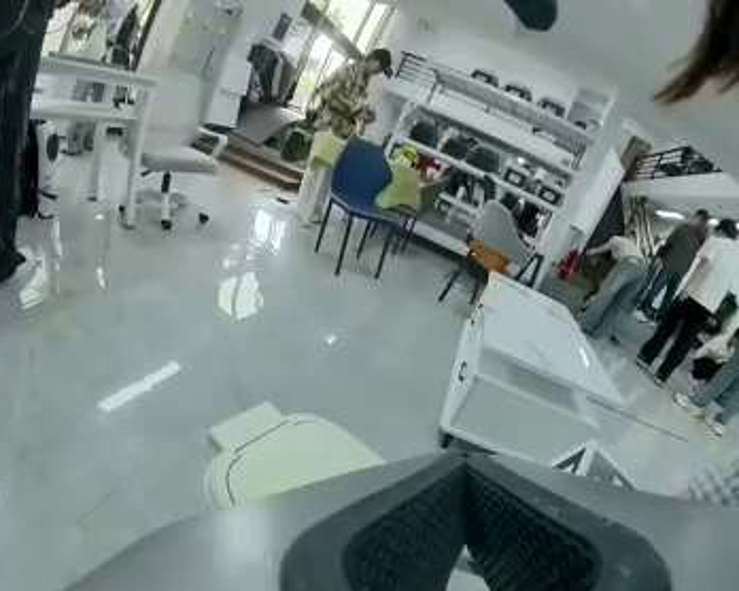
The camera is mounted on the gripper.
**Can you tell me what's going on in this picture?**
A tilted view of a bright room with a shiny pale floor shows various chairs, a white table or cabinet, shelves holding dark items, and several people standing or bending over in the background.

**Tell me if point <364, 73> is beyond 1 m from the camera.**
Yes

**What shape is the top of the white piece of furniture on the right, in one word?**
Rectangular

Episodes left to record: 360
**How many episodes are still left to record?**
There are 360 episodes left to record.

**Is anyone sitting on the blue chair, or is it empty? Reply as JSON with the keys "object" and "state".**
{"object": "blue chair", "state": "empty"}

